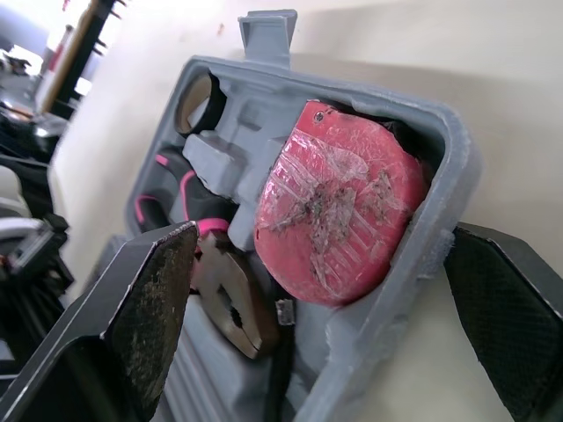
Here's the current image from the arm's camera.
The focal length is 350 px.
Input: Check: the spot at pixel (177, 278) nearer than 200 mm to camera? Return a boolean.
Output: true
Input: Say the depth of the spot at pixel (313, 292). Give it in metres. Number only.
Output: 0.096
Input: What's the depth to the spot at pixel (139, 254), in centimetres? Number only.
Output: 6.9
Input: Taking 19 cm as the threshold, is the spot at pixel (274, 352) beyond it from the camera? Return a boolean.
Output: false
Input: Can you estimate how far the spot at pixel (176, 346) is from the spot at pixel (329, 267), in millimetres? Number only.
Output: 43
